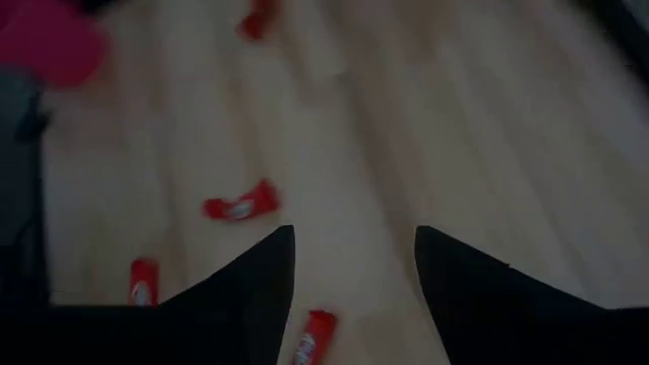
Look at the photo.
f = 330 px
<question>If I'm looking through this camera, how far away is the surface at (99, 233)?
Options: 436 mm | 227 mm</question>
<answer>436 mm</answer>
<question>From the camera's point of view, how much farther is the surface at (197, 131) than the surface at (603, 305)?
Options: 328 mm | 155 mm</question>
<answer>155 mm</answer>
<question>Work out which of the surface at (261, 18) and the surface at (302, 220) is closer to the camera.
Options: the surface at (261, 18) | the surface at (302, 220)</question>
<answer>the surface at (302, 220)</answer>
